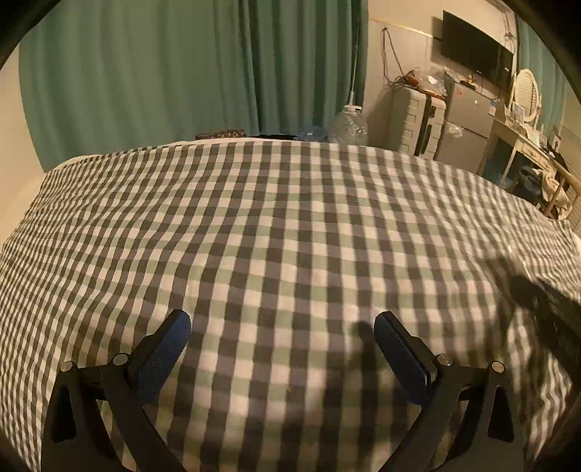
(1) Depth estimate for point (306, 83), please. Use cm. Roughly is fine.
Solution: About 134 centimeters.
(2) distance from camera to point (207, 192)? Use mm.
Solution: That's 173 millimeters.
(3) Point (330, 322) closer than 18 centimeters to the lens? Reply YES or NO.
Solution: YES.
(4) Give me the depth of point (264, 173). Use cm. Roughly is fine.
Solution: Point (264, 173) sits about 18 centimeters away.
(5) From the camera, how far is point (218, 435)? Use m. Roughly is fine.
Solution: About 0.07 meters from the camera.
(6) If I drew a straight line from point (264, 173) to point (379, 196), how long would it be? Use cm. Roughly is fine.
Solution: Around 10 centimeters.
